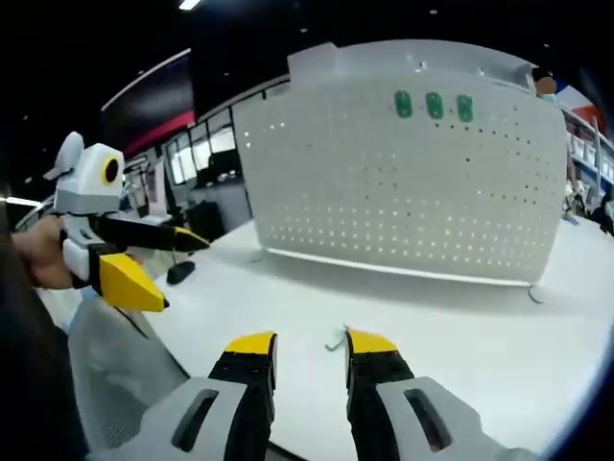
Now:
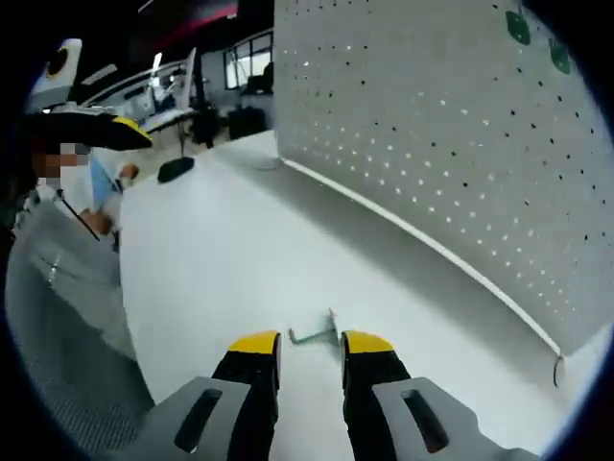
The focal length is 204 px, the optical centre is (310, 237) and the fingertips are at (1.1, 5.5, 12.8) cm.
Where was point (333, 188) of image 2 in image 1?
[316, 258]
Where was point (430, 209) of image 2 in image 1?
[403, 252]
